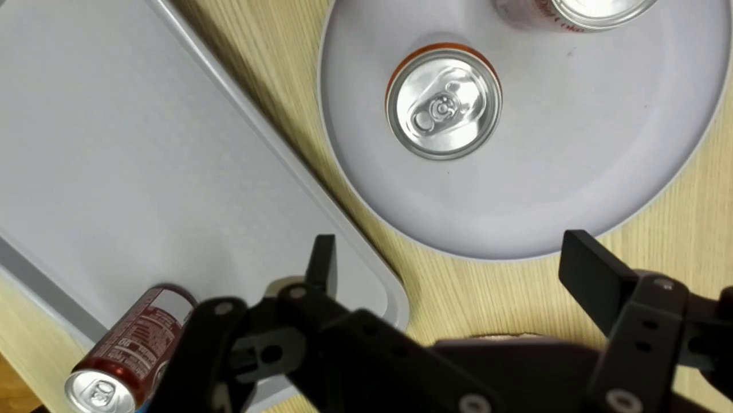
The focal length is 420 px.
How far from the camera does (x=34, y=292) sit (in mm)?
392

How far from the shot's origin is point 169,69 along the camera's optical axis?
0.307 m

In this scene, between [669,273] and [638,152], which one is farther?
[669,273]

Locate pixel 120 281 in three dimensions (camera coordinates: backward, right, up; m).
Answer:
(-0.395, -0.236, -0.076)

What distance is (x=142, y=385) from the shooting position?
1.023 ft

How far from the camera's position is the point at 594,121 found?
0.296 m

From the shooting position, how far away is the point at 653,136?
0.966 ft

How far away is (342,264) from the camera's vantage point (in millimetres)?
365

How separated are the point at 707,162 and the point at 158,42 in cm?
40.5

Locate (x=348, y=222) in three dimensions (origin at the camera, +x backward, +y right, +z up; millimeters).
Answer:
(-330, -17, -16)

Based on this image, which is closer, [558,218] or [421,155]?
[421,155]

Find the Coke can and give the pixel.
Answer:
[595,8]

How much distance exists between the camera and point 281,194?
13.46 inches

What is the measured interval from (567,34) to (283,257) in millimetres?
276

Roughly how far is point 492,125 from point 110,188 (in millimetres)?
319

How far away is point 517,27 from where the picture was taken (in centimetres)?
27.5

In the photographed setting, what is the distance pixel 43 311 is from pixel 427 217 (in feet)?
1.312

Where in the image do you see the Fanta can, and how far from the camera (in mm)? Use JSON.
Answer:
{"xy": [444, 106], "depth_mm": 200}
